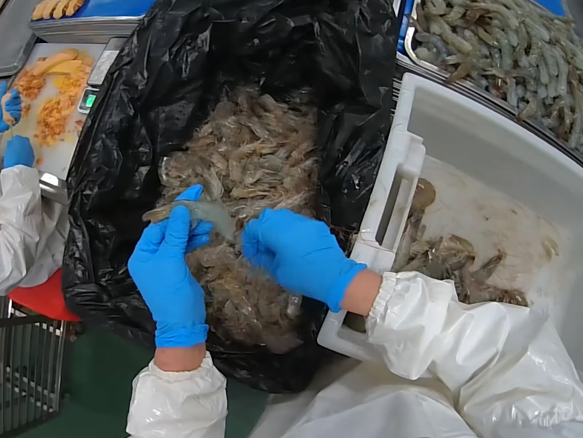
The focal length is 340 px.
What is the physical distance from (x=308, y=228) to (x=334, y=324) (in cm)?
12.9

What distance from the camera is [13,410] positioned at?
861mm

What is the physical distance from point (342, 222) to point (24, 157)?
0.691 metres

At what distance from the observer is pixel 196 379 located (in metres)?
0.302

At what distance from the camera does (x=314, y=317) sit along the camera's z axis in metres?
0.417

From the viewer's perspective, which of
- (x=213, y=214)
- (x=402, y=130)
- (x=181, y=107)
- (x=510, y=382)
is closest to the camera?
(x=510, y=382)

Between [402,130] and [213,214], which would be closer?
[213,214]

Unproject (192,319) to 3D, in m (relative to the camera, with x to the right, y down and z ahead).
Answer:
(-0.091, 0.095, 0.303)

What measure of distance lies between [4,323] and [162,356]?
106.2 centimetres

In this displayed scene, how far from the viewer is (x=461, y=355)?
28.8 cm

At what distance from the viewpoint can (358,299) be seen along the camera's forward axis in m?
0.327

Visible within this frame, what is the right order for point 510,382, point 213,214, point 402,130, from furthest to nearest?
point 402,130
point 213,214
point 510,382

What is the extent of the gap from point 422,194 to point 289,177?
0.275 m

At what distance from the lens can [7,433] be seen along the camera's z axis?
802mm

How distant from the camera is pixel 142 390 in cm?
28.2

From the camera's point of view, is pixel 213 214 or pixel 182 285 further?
pixel 213 214

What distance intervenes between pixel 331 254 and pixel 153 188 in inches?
13.77

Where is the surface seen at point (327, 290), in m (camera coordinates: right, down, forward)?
(0.037, 0.070, 0.338)

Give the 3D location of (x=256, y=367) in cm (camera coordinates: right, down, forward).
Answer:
(-4.0, 19.0, 41.3)

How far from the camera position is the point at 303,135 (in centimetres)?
54.7

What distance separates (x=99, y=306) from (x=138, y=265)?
8.75 inches

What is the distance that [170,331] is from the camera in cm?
29.2

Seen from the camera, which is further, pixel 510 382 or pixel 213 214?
pixel 213 214
